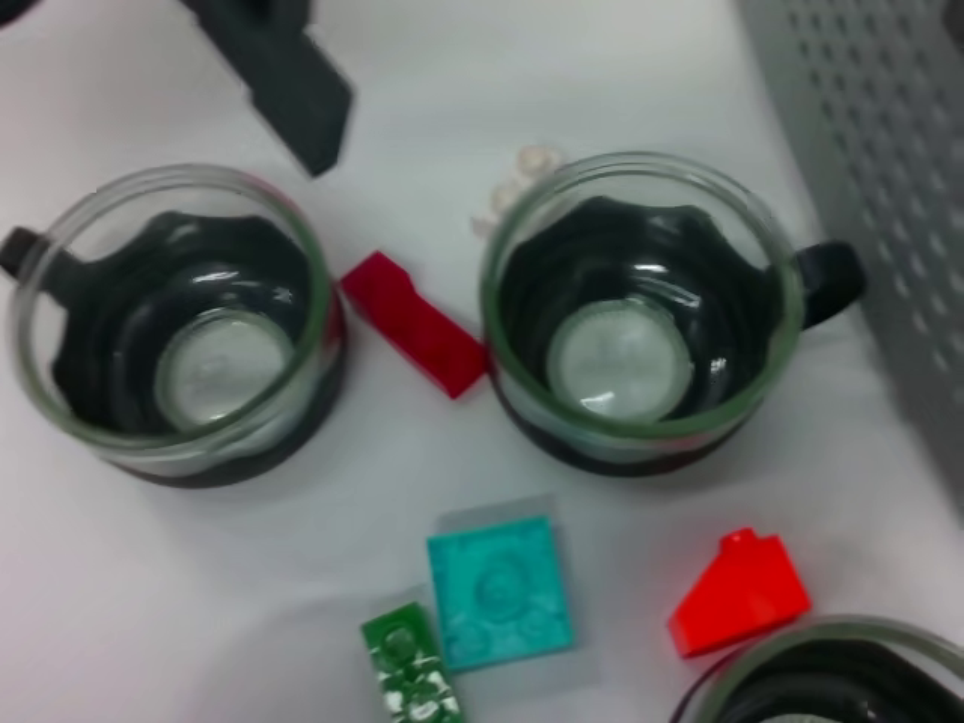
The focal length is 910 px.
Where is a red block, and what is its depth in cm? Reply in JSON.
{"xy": [750, 594], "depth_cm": 22.6}
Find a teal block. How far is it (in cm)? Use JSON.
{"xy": [500, 594], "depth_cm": 23.5}
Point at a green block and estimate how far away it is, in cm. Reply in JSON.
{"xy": [413, 678], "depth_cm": 23.0}
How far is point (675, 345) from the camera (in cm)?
26.4
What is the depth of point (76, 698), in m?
0.236
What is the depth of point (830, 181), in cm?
25.6
